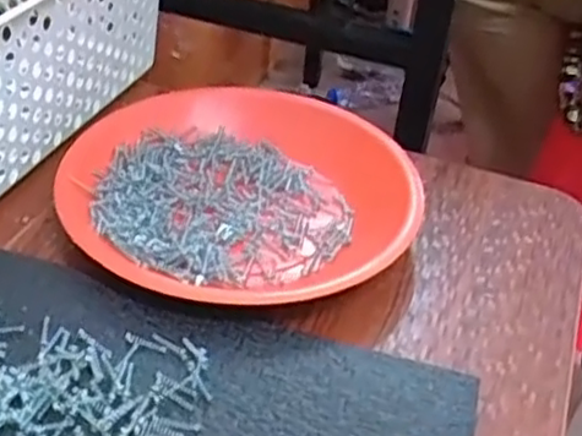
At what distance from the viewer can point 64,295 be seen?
1.219 ft

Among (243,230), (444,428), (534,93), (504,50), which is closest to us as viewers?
(444,428)

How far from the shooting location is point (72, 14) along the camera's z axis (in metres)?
0.435

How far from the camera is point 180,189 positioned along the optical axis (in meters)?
0.444

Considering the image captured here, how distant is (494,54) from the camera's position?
34.63 inches

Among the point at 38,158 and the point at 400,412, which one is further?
the point at 38,158

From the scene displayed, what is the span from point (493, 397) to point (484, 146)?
2.556 ft

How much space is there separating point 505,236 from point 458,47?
485 millimetres

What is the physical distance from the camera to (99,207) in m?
0.410

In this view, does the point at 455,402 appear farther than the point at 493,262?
No

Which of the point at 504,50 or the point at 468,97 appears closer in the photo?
the point at 504,50

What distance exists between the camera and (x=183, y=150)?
0.471 metres

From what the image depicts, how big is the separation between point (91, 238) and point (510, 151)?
2.670 feet

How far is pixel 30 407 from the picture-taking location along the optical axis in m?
0.312

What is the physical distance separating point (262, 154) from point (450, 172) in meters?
0.117

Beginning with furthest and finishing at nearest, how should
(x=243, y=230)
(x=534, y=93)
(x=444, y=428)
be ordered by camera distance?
1. (x=534, y=93)
2. (x=243, y=230)
3. (x=444, y=428)

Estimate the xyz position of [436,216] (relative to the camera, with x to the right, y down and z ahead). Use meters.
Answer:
(0.085, -0.001, 0.464)

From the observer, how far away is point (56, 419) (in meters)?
0.313

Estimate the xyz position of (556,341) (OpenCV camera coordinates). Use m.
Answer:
(0.129, 0.060, 0.392)

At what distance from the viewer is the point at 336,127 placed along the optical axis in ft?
1.580

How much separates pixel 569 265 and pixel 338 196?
0.425 ft

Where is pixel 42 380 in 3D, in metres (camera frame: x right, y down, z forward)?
(-0.103, 0.067, 0.322)

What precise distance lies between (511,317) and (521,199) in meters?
0.094
